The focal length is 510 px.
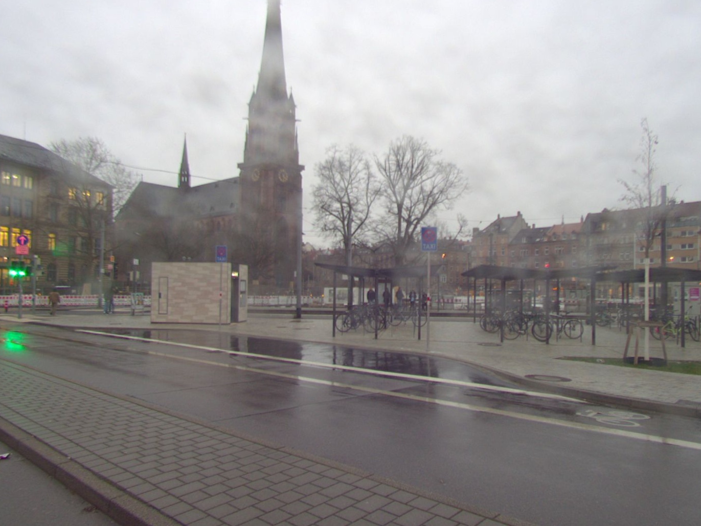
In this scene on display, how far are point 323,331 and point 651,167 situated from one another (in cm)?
1312

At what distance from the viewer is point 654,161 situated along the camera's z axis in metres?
12.5

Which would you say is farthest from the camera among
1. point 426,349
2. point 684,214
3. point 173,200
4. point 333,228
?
point 173,200

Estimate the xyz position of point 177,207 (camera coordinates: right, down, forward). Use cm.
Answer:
(-2653, -819, 7914)

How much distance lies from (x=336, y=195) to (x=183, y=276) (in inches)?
1722

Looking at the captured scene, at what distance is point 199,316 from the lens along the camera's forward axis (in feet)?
76.9

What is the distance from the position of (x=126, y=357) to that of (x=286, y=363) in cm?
373

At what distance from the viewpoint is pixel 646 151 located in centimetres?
1232

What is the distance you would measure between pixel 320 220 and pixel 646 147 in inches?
2171

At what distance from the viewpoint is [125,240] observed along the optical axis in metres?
65.4

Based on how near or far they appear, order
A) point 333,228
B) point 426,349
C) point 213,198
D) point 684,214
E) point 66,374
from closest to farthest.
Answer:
point 66,374 < point 684,214 < point 426,349 < point 213,198 < point 333,228

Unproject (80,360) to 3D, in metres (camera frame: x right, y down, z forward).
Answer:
(-5.84, 2.06, 11.17)

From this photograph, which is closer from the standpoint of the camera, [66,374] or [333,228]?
[66,374]

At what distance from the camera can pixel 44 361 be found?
10.9 meters

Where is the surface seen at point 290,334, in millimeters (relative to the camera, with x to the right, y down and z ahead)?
(-2281, 2662, 19545)

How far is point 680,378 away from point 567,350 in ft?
21.7

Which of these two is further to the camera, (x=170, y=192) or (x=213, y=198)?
(x=170, y=192)

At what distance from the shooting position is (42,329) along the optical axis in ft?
71.6

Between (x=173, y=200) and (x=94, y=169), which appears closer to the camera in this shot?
(x=94, y=169)

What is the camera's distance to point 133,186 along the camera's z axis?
226 feet

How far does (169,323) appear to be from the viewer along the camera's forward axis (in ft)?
77.3

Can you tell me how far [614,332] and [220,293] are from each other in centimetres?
1754

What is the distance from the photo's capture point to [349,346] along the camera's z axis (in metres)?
14.5
